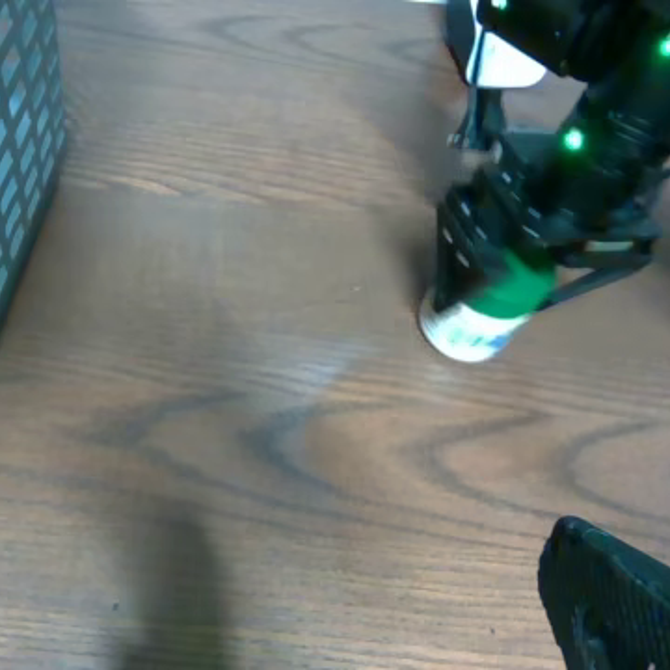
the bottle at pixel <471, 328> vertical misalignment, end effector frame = 0.102 m down.
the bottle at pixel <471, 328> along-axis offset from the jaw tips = 0.297 m.
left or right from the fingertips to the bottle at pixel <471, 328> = Right.
